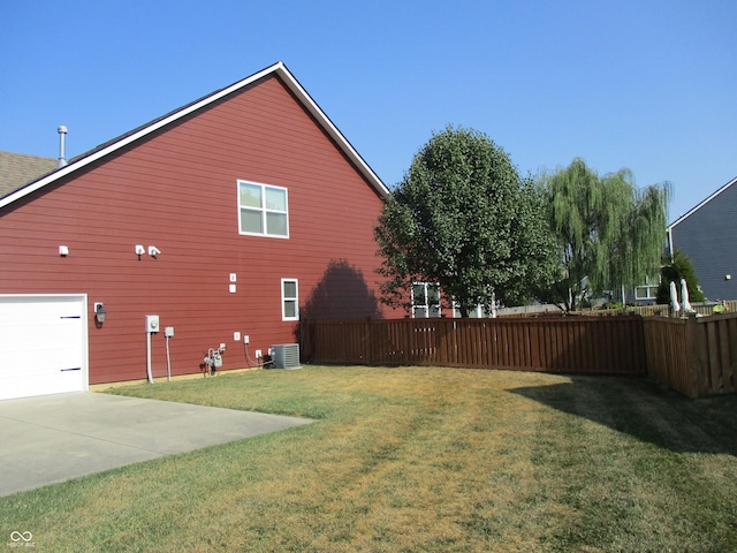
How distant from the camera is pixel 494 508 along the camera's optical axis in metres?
4.41

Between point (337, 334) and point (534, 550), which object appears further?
point (337, 334)

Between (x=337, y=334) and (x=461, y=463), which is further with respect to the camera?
(x=337, y=334)

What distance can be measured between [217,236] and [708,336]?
1145 cm

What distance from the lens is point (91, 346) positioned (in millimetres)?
12750

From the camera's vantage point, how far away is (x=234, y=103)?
16156mm

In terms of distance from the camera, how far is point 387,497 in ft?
15.6

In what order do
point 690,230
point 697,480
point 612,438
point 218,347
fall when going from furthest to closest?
point 690,230 > point 218,347 > point 612,438 > point 697,480

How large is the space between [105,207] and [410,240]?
23.5ft

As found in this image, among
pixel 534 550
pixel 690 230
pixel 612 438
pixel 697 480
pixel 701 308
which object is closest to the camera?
pixel 534 550

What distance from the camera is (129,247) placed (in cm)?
1356

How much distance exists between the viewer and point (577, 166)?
2147 centimetres

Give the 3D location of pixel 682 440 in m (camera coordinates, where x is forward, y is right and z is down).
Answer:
(6.15, 3.29, 1.72)

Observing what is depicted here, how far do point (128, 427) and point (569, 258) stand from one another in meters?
17.3

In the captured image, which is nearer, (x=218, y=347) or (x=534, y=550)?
(x=534, y=550)

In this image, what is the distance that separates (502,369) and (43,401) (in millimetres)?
9502

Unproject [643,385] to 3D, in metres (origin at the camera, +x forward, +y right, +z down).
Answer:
(10.34, 4.84, 1.92)

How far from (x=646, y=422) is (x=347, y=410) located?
13.0 ft

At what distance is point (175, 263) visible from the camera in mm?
14453

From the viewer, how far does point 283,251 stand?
17.0 m

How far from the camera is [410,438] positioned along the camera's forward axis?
677 centimetres

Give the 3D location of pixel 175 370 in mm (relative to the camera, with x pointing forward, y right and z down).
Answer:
(14203, -4665, 2270)

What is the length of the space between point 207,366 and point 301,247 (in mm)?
4590
